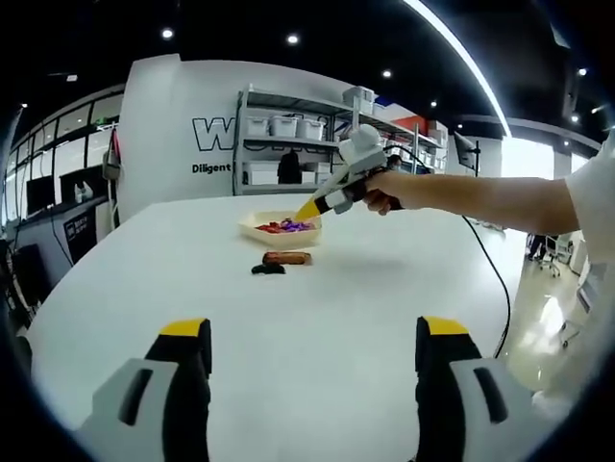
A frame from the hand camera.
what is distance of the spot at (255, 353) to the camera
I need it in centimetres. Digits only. 16.4
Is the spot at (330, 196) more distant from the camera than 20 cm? yes
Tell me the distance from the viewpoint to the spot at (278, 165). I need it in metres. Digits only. 2.440
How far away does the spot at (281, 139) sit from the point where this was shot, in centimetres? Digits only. 204.0
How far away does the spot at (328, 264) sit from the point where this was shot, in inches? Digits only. 14.1
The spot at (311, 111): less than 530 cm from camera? yes
